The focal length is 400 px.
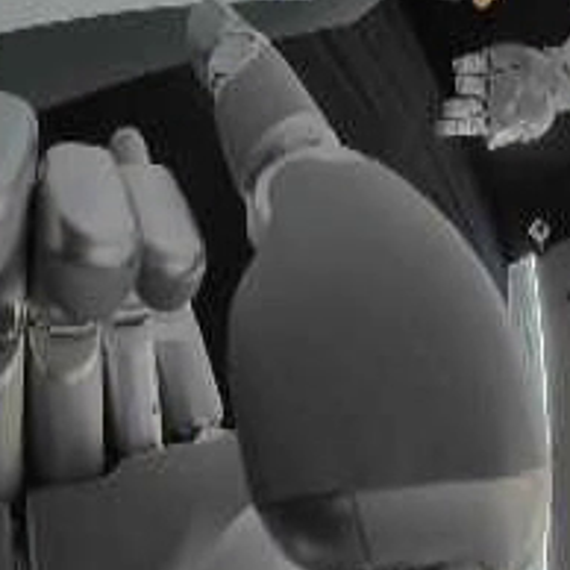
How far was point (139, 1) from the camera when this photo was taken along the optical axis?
191 mm

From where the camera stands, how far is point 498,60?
1.456 feet

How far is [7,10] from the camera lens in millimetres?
120

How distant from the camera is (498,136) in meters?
0.445

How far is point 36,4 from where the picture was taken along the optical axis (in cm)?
13.3
